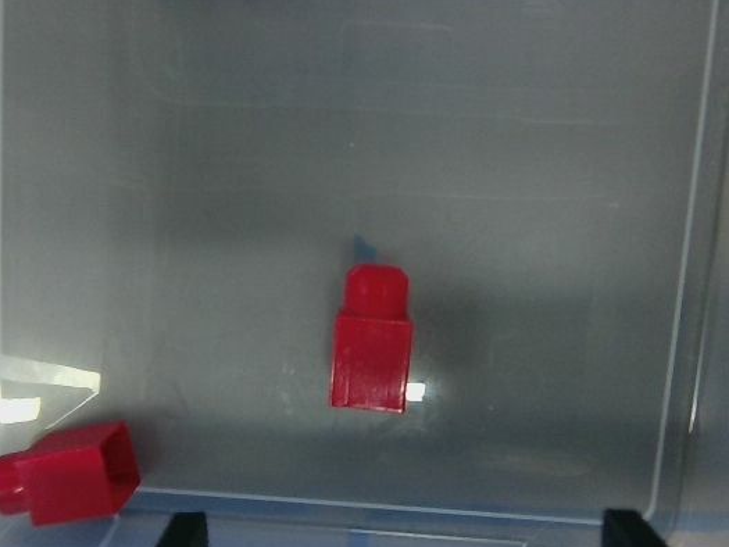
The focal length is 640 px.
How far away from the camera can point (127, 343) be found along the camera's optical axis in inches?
11.23

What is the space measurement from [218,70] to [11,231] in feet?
0.378

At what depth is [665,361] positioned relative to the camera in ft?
0.939

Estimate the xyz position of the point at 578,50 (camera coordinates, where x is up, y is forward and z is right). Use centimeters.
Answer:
(9.4, 27.2, 9.0)

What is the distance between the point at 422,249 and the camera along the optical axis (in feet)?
0.923

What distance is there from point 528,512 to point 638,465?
0.054m

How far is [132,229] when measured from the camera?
0.281 m

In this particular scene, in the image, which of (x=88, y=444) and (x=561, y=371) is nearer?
(x=88, y=444)

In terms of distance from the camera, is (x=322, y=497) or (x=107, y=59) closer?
(x=107, y=59)

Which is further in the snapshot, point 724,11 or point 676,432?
point 676,432

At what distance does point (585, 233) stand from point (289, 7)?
0.159 m

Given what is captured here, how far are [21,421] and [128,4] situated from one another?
0.622ft

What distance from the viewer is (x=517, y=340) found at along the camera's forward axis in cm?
28.6

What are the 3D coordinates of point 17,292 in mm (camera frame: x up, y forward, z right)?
(-8, 284, -154)

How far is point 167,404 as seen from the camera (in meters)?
0.288

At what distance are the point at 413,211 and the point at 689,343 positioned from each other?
13.6 cm

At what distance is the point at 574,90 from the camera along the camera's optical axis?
274 mm

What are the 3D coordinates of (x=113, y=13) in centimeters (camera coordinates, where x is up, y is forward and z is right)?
(11.0, 27.1, -10.6)

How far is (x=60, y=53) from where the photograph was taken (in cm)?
27.3

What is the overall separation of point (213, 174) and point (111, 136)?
0.151ft

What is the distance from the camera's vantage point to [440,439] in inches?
11.44
